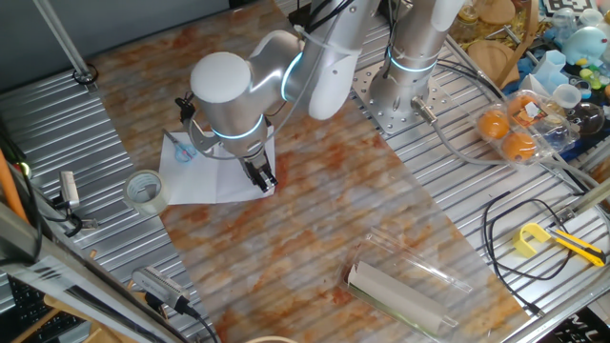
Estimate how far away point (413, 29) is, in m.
0.982
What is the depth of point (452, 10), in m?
0.914
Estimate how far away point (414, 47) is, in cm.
101.7
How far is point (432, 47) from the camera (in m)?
1.015
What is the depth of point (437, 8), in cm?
89.5
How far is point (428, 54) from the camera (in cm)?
103.6
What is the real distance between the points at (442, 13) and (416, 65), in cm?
17.1
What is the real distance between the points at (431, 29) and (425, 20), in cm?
2.6
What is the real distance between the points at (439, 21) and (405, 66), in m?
0.159
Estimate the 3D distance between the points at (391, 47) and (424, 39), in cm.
10.9
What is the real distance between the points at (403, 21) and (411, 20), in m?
0.028
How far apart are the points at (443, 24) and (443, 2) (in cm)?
8.3
